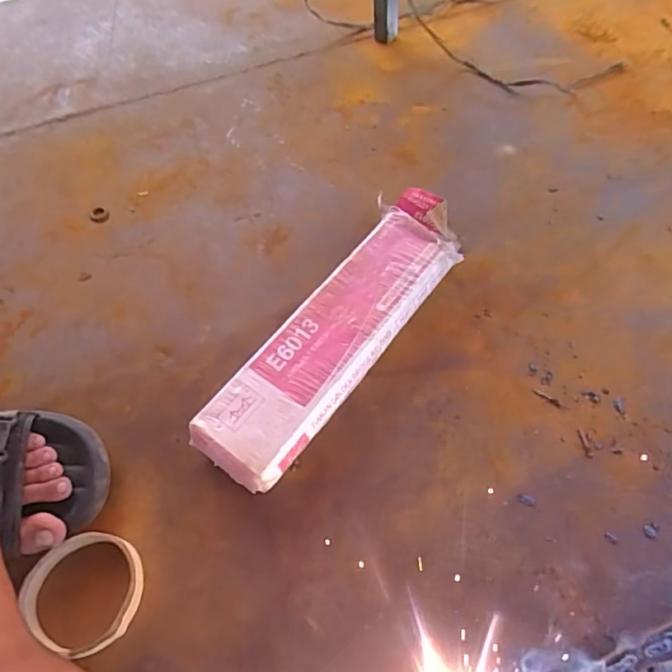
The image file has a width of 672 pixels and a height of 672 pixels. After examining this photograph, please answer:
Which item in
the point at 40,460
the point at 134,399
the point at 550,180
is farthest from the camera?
the point at 550,180

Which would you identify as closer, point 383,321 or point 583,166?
point 383,321

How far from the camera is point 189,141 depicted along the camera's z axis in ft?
2.221

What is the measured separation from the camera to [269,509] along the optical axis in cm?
44.6

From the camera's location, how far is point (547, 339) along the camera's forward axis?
53.0 centimetres

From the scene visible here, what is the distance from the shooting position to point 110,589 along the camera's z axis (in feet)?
1.404

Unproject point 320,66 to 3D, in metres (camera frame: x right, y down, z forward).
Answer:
(-0.022, -0.378, 0.743)

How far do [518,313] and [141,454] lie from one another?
1.281 ft

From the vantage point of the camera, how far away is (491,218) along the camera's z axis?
60.5 centimetres

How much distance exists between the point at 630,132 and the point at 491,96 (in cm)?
17.8

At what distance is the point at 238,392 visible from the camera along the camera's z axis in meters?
0.460

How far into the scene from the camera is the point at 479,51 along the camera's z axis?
774 mm

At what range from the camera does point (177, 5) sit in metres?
0.823

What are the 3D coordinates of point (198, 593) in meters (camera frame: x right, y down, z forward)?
(-0.110, 0.205, 0.417)

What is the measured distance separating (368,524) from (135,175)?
1.631ft

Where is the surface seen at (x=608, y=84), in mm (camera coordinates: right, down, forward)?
(369, -341, 722)

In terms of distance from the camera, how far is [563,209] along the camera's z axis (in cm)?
61.4

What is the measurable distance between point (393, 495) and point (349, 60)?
1.968 feet

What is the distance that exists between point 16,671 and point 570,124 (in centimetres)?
75.7

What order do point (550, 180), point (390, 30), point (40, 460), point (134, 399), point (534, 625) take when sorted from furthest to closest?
1. point (390, 30)
2. point (550, 180)
3. point (134, 399)
4. point (40, 460)
5. point (534, 625)

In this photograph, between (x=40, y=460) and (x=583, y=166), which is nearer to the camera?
(x=40, y=460)

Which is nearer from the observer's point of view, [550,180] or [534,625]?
[534,625]

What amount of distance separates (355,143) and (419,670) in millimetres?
577
